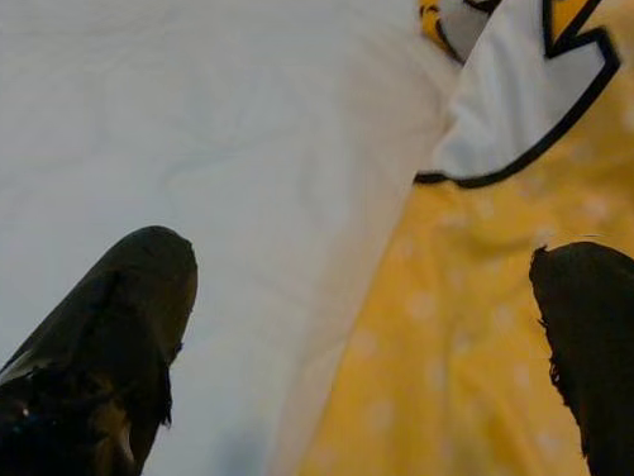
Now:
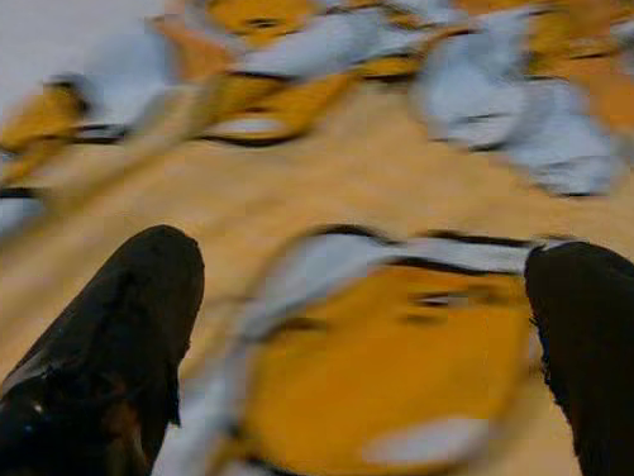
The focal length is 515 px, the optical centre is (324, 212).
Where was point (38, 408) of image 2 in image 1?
on the gripper
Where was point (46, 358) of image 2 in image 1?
on the gripper
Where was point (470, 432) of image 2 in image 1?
out of view
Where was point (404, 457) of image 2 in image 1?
out of view
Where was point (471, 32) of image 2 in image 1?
out of view
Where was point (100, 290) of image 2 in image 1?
on the gripper
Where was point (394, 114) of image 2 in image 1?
out of view
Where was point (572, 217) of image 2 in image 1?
out of view
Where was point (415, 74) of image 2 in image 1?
out of view
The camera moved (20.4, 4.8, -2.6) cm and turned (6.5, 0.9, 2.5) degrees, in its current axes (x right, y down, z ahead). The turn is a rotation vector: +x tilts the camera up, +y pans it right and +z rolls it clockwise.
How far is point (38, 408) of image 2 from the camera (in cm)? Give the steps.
In image 1: it moves with the camera, so can't triangulate
Depth ~ 5.8 cm
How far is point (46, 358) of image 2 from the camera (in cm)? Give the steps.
In image 1: it moves with the camera, so can't triangulate
Depth ~ 6.3 cm
